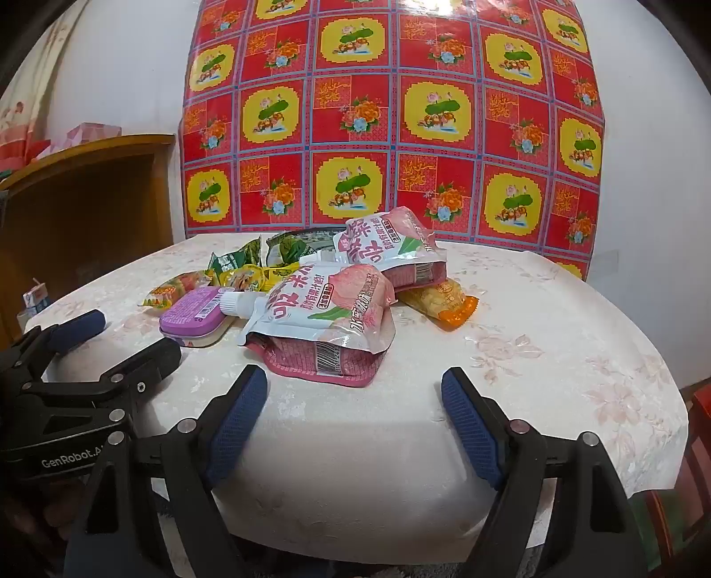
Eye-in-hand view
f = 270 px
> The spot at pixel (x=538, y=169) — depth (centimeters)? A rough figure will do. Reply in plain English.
Depth: 37 cm.
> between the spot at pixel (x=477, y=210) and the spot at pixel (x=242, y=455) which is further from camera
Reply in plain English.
My answer is the spot at pixel (x=477, y=210).
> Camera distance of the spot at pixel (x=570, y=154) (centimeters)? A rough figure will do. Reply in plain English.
It's about 34 cm away.
